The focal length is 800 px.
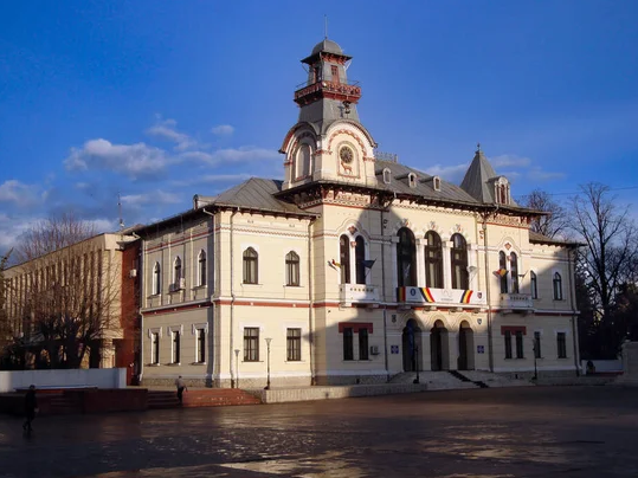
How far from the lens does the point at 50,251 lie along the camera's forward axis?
4817 centimetres

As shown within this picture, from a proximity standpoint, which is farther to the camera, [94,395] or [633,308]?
[633,308]

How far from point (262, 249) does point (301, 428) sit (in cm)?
2143

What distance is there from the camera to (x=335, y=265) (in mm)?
43854

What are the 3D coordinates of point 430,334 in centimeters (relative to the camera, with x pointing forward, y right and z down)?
(4819, 670, 573)

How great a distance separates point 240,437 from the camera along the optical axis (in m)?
20.3

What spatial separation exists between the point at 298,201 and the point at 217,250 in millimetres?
6282

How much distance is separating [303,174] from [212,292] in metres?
8.96

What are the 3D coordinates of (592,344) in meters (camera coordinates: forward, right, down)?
(71.27, 24.35, 9.43)

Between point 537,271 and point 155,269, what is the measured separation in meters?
26.5

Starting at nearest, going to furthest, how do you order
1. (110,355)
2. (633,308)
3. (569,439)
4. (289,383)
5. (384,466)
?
(384,466), (569,439), (289,383), (110,355), (633,308)

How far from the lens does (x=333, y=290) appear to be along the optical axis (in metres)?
43.9

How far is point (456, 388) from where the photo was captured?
148 feet

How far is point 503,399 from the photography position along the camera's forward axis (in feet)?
112

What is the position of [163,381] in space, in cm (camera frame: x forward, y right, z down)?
(4533, -877, 807)

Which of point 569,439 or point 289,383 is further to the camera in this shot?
point 289,383

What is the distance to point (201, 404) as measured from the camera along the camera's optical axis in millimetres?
36037

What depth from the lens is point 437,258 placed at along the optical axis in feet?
161

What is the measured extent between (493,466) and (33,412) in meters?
14.9

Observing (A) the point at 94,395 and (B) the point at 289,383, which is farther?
(B) the point at 289,383

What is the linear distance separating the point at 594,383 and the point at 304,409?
2543cm

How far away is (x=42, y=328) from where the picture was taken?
45.7 metres

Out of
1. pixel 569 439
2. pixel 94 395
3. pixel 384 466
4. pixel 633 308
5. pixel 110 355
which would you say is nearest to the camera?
pixel 384 466
